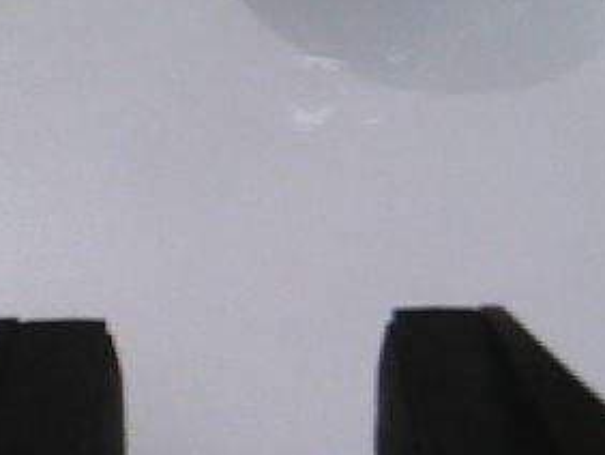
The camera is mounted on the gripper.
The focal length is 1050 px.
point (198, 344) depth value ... 45.3cm.
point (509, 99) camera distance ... 55.7cm.
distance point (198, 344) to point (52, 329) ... 34.4cm.
